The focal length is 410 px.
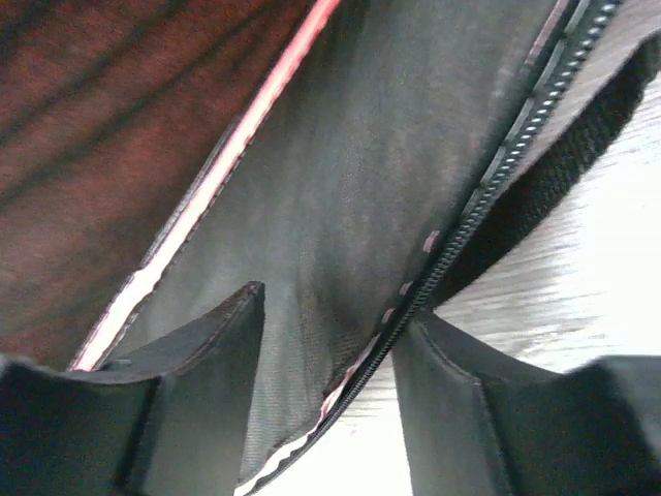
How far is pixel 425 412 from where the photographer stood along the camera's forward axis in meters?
0.095

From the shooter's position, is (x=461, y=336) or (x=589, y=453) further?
(x=461, y=336)

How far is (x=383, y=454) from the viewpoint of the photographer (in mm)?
196

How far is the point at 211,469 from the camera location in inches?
3.53

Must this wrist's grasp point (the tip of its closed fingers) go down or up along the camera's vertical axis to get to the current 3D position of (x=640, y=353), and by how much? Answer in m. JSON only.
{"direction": "down", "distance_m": 0.020}

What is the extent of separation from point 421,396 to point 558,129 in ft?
0.440

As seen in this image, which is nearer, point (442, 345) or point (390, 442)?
point (442, 345)

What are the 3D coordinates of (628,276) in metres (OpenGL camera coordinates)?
(0.108, -0.011, -0.146)

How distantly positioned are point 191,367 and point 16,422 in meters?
0.039

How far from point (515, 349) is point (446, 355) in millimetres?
99

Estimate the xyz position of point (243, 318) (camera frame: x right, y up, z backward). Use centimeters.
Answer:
(-2.6, -2.1, -11.7)

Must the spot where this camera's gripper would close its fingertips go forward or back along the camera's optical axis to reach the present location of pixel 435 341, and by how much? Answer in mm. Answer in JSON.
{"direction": "back", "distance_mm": 56}

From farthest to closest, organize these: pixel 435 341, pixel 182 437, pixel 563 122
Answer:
pixel 563 122
pixel 435 341
pixel 182 437

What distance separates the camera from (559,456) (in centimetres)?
4.6

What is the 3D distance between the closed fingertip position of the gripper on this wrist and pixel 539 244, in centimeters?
9.1

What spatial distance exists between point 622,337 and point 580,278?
2.5 centimetres

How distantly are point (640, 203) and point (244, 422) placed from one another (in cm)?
15.8

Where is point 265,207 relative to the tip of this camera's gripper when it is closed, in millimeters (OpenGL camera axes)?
(-25, 35, -22)

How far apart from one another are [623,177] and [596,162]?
1.1 cm

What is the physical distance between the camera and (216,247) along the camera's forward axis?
18.5 cm

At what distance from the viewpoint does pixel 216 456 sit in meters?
0.093

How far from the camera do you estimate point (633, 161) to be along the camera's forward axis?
14.9 cm

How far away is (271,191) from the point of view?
0.170 meters

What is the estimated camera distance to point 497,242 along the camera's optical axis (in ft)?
0.572

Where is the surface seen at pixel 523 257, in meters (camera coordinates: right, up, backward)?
(0.080, -0.004, -0.168)

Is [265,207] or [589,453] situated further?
[265,207]

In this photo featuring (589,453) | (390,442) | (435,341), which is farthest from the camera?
(390,442)
